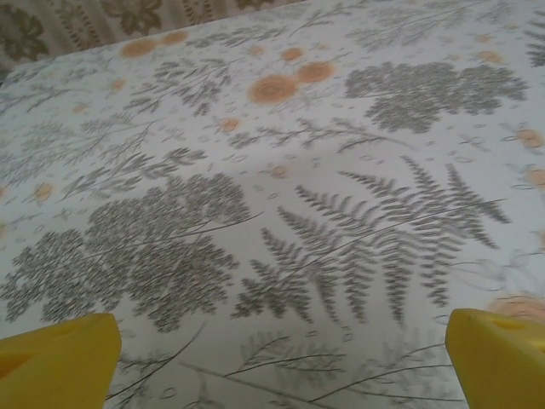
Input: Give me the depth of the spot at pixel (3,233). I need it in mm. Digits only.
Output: 225
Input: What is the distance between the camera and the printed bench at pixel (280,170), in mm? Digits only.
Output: 225
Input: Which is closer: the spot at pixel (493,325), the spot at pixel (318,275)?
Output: spot at pixel (493,325)
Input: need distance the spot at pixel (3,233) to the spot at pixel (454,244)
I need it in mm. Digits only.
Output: 286
